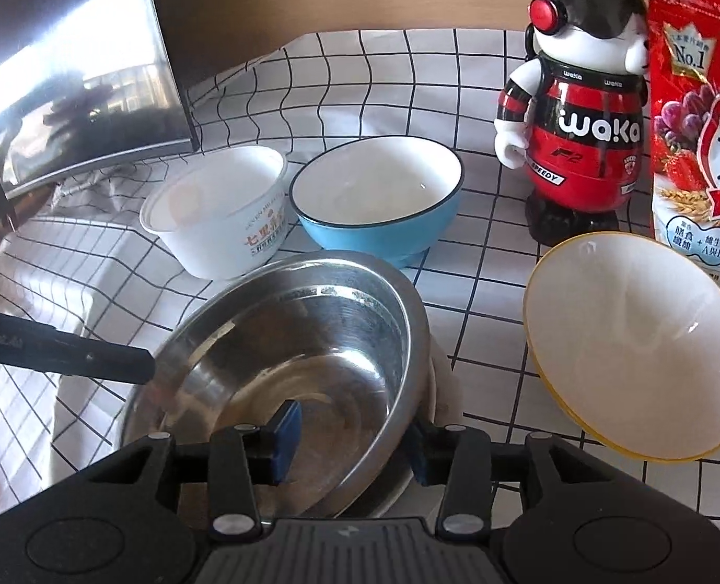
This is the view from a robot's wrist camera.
Of the white plastic bowl @ (218, 200) and point (320, 182), which lies nearer to the camera? point (320, 182)
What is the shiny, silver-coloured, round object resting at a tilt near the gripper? A metal bowl.
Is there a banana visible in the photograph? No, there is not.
is the blue bowl @ (380, 185) more distant from the lens than point (639, 274) yes
Which is the more faraway one, the point @ (71, 96) or the yellow-rimmed white bowl @ (630, 347)? the point @ (71, 96)
How far back is point (523, 189) relative to point (585, 167), as seen by the camera? A rough figure will do. around 120 mm
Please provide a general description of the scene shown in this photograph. Several bowls and containers are arranged on a white cloth with a black grid pattern, alongside a character-shaped item and a colourful printed package. A shiny, reflective flat object stands at the upper left. Black gripper parts are visible along the bottom edge.
